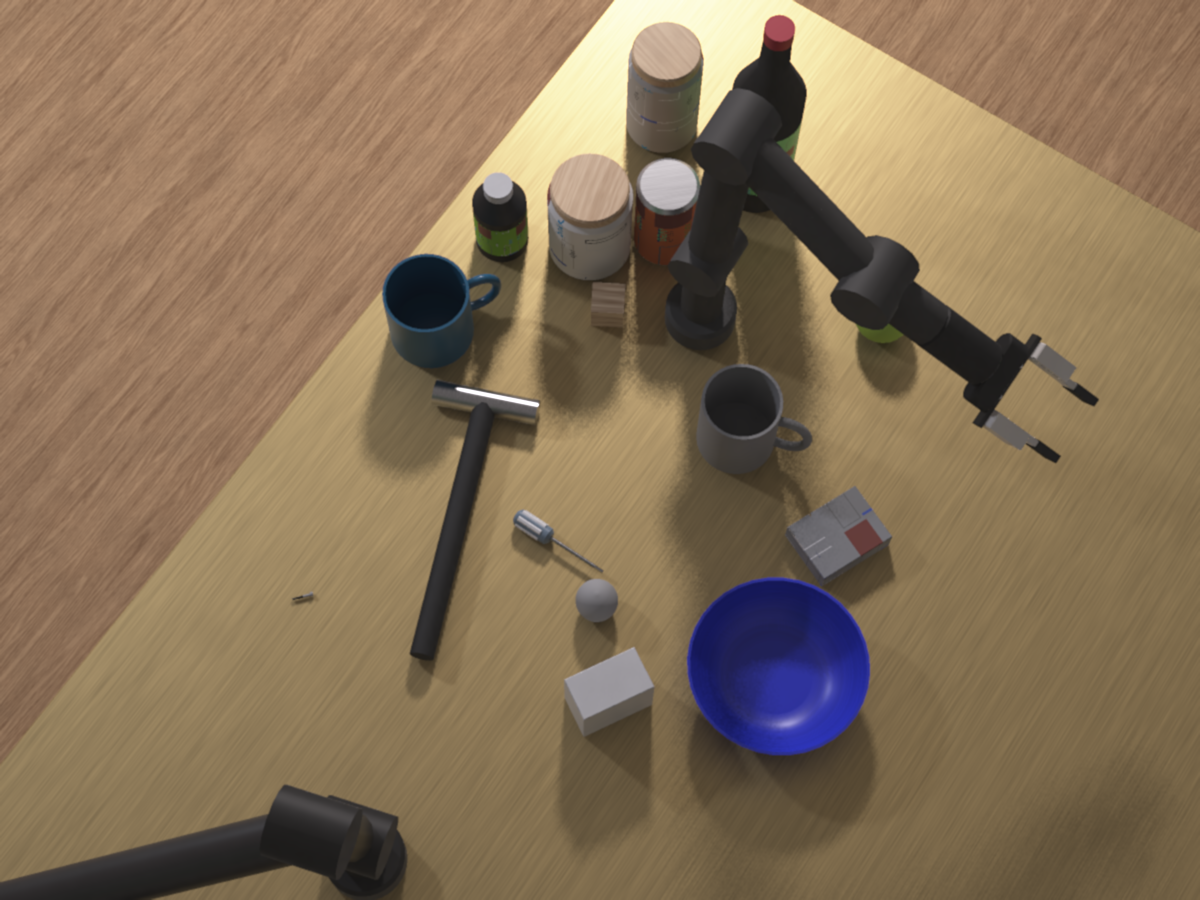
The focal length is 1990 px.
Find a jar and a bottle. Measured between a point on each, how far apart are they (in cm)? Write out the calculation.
Jar: at (664, 87), depth ≈ 206.7 cm
Bottle: at (500, 218), depth ≈ 206.0 cm
Offset across the image ≈ 21.9 cm
Depth offset = 206.7 − 206.0 = 0.7 cm
Total distance = √(offset across the image² + depth offset²) = √(21.9² + 0.7²) = 21.9 cm
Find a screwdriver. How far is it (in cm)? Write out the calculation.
Position in the image: (544, 533)
Opposite edges: (515, 514), (602, 572)
Size in the image = √((602 − 515)² + (572 − 514)²) = 105 px
Actual size ≈ 10.7 cm
Depth = focal length × actual size ÷ size in the image = 1990 × 10.7 ÷ 105 = 202.8 cm
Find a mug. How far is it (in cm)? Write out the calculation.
Position in the image: (432, 309)
Opposite edges: (402, 357), (454, 264)
Size in the image = √((454 − 402)² + (357 − 264)²) = 107 px
Actual size ≈ 11.2 cm
Depth = focal length × actual size ÷ size in the image = 1990 × 11.2 ÷ 107 = 208.3 cm
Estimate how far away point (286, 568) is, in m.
2.01
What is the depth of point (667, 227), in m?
2.06
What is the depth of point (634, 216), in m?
2.16
